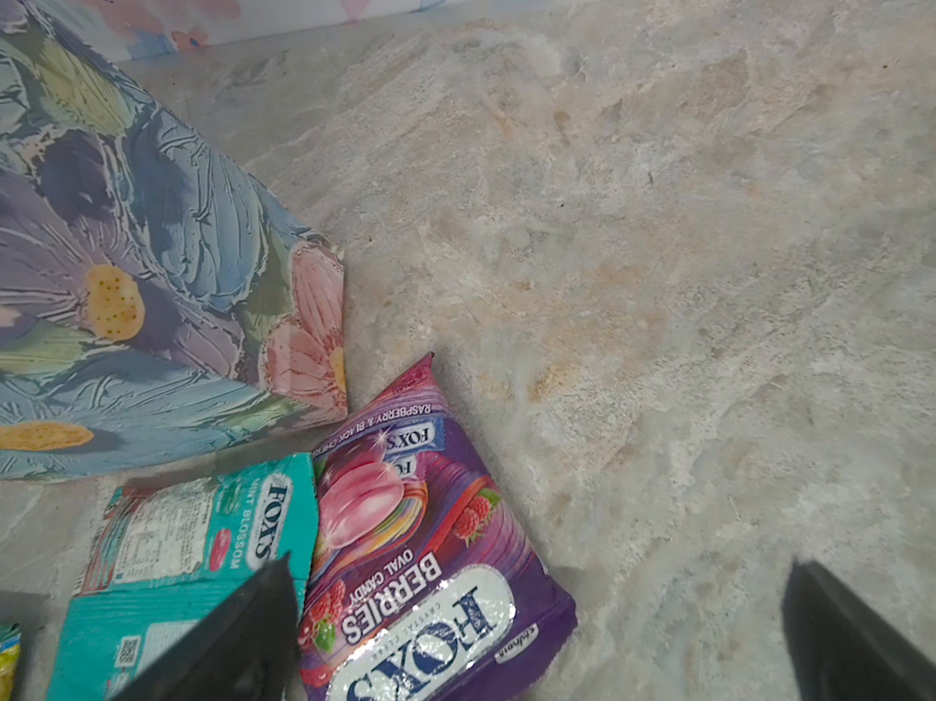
1. what's the in-plane offset to the purple pouch near column 440, row 617 from the tool tip's line
(Unit: mm)
Left by 46 mm, then down by 149 mm
2. To center the gripper on the teal pouch near column 183, row 540, go left or right?
Left
3. How far ahead of the fingertips is the purple pouch near column 440, row 617, measured along the gripper's pointing direction? (Unit: mm)
94 mm
